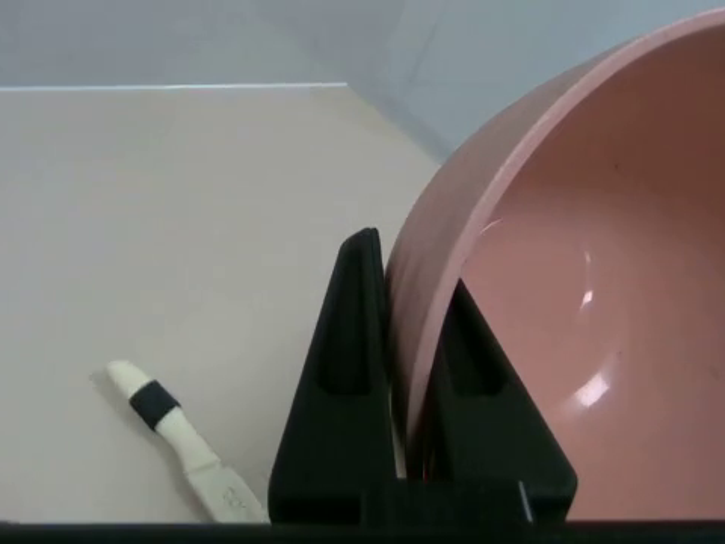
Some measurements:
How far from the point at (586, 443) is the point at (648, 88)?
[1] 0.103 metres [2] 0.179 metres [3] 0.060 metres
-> 1
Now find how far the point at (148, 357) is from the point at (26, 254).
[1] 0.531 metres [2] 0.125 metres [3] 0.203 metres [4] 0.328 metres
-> 2
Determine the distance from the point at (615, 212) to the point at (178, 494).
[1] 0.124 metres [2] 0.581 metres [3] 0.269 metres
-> 3
